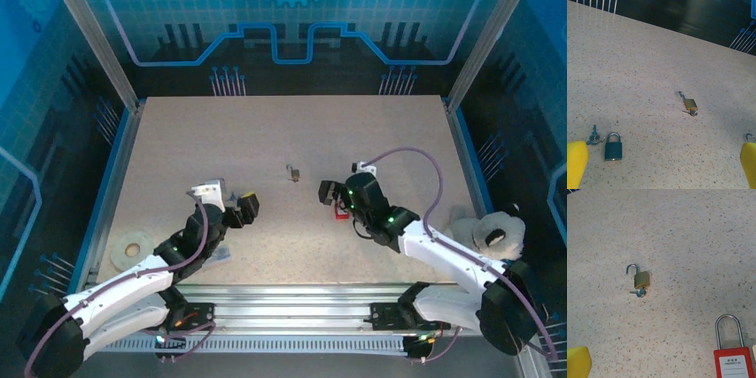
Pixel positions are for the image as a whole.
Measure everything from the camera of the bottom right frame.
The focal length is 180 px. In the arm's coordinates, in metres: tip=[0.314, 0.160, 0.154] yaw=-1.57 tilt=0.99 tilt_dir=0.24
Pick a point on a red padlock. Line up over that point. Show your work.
Red padlock: pixel (735, 375)
Spot straight below the gripper: (719, 370)
Offset right in the picture: about 0.016 m
Offset up in the picture: about -0.005 m
Picture right, in the arm's axes = (cos(yaw), sin(yaw)) = (cos(-1.57), sin(-1.57)) = (0.001, -1.000)
Picture up, in the arm's axes = (-sin(yaw), cos(yaw)) = (1.000, 0.001)
Move = offset right * picture right + offset up * picture up = 0.016 * (0.001, -1.000) + (-0.005) * (1.000, 0.001) = (-0.005, -0.016) m
Target = tip + move = (0.314, 0.160) + (-0.005, -0.016) = (0.309, 0.144) m
Length of the move = sqrt((-0.005)^2 + (-0.016)^2) = 0.017 m
Already lined up (within 0.02 m)? 0.017 < 0.02, so yes
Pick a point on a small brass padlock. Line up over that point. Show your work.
Small brass padlock: pixel (641, 279)
Spot straight below the gripper: (719, 370)
Offset right in the picture: about -0.113 m
Offset up in the picture: about 0.140 m
Picture right, in the arm's axes = (cos(yaw), sin(yaw)) = (cos(-1.57), sin(-1.57)) = (0.001, -1.000)
Picture up, in the arm's axes = (-sin(yaw), cos(yaw)) = (1.000, 0.001)
Move = offset right * picture right + offset up * picture up = -0.113 * (0.001, -1.000) + 0.140 * (1.000, 0.001) = (0.140, 0.113) m
Target = tip + move = (0.314, 0.160) + (0.140, 0.113) = (0.454, 0.273) m
Length of the move = sqrt(0.140^2 + 0.113^2) = 0.180 m
Already lined up (within 0.02 m)? 0.180 >= 0.02, so no
